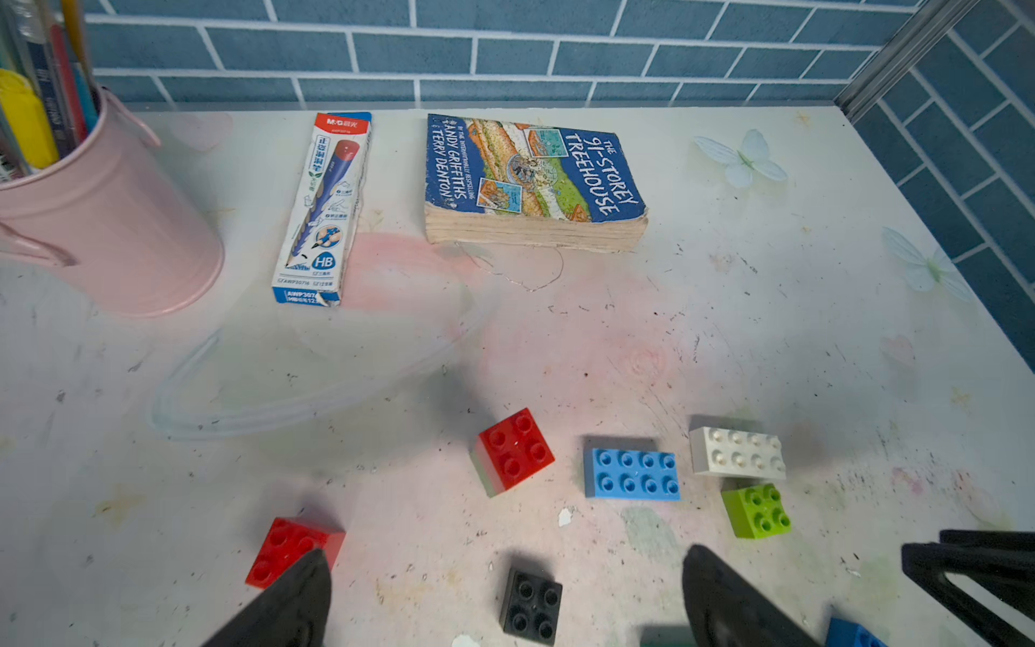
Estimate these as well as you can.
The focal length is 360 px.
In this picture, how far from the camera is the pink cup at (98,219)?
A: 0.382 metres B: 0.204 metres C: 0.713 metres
B
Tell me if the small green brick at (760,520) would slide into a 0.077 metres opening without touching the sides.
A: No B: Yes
B
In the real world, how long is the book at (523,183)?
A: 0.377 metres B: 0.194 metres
B
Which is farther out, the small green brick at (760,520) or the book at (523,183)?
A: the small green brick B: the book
B
